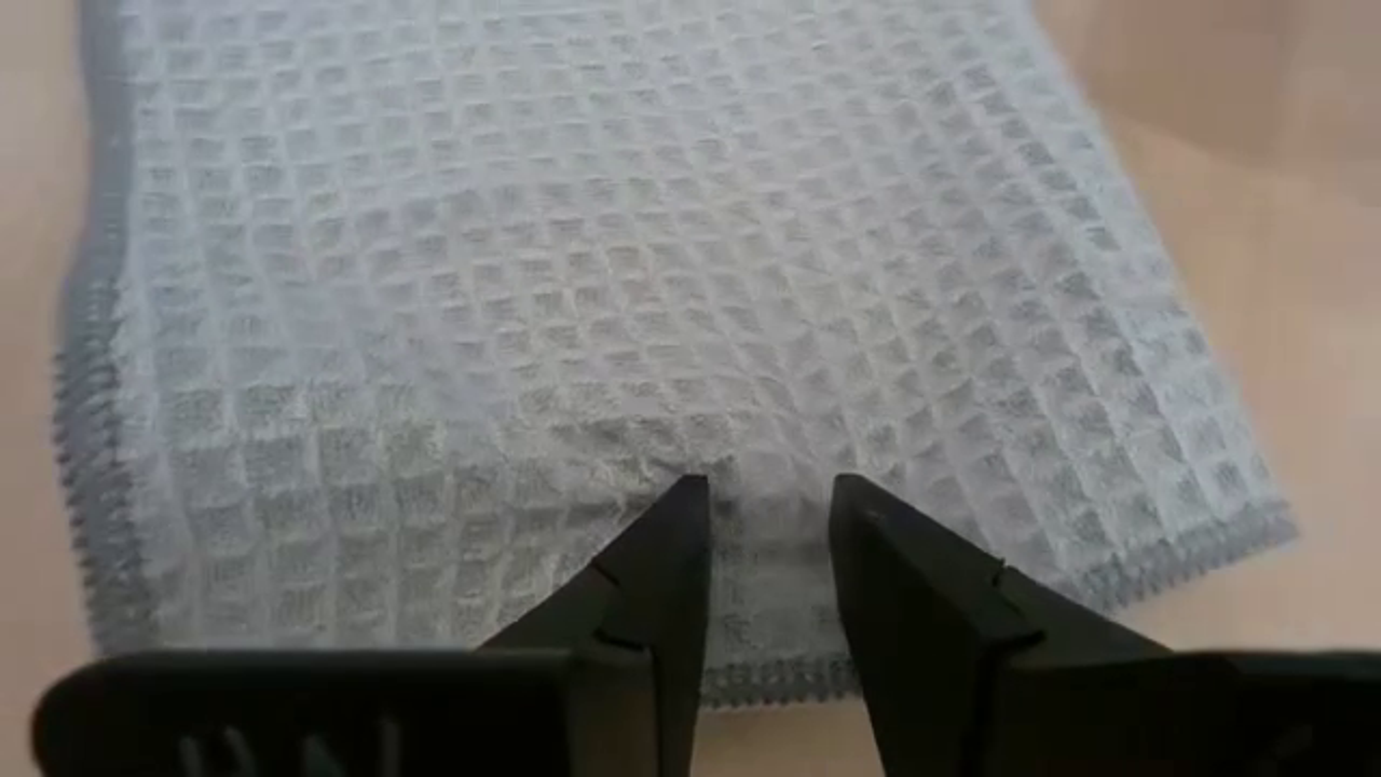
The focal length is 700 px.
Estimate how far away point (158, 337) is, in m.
0.108
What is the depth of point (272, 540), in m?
0.101
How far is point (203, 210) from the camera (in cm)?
11.7
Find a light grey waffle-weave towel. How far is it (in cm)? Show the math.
Pixel: (534, 255)
Edges: (65, 351), (1207, 351)
Size in the image = 1207 - 65 = 1142 px
Real size ≈ 19.2 cm
Depth = focal length × real size / size in the image = 700 × 19.2 / 1142 = 11.8 cm
